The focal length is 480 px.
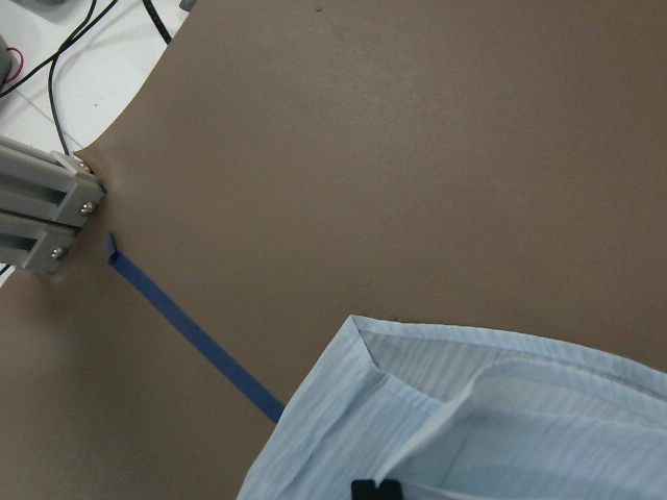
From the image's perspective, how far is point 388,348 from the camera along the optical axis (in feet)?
0.756

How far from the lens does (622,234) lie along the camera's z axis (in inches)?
8.15

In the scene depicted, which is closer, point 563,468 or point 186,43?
point 563,468

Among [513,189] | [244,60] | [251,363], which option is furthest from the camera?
[244,60]

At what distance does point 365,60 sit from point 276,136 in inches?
2.49

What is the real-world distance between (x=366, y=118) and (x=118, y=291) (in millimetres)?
177

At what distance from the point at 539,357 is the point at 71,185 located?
10.28 inches

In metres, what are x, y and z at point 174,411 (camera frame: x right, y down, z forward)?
(-0.088, 0.089, 0.263)

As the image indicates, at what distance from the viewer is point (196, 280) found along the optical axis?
0.892 feet

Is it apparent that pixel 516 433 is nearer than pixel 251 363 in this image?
Yes

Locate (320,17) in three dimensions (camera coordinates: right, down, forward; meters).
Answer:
(-0.008, -0.131, 0.273)

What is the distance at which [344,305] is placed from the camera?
0.242 metres

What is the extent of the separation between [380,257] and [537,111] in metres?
0.101

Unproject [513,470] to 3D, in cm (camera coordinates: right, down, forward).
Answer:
(7.6, 9.4, 20.4)

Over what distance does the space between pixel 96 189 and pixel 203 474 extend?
0.174m

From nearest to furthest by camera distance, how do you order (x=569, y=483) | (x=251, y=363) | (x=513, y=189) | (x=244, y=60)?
(x=569, y=483) < (x=513, y=189) < (x=251, y=363) < (x=244, y=60)

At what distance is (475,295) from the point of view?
22.3 centimetres

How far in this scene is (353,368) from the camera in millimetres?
234

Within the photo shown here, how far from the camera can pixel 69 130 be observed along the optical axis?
46.7cm

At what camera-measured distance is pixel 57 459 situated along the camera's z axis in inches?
11.17

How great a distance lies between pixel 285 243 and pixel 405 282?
0.069 m

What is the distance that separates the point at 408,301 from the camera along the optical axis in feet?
0.762

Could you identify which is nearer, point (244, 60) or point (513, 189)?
point (513, 189)
